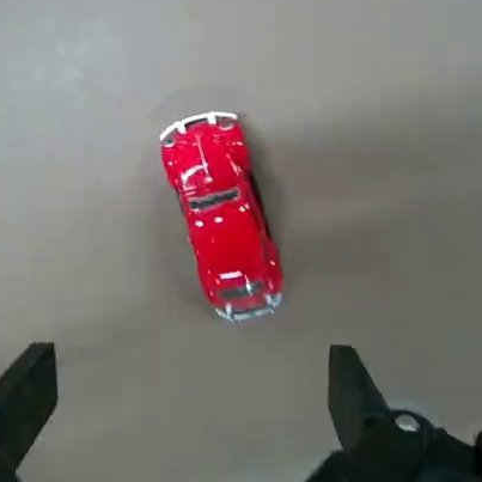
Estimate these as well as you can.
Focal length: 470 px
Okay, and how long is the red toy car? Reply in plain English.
11.5 centimeters.
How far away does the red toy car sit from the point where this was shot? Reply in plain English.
Its depth is about 23.8 centimeters.
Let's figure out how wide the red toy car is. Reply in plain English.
I'd say 4.0 centimeters.
